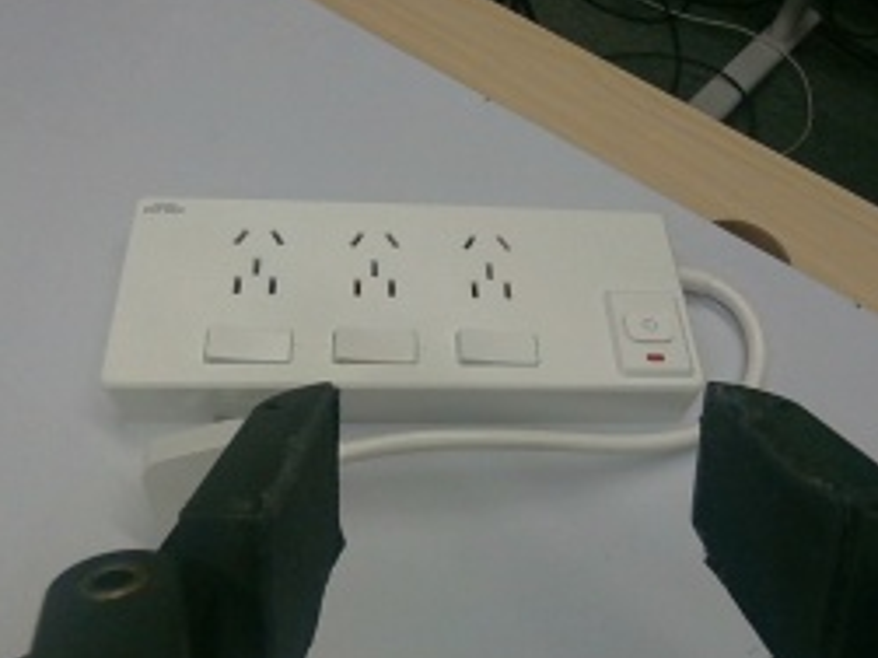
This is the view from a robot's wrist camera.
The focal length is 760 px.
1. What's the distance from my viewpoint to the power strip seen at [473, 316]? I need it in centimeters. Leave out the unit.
28
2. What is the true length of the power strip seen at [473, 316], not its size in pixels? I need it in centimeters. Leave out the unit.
21
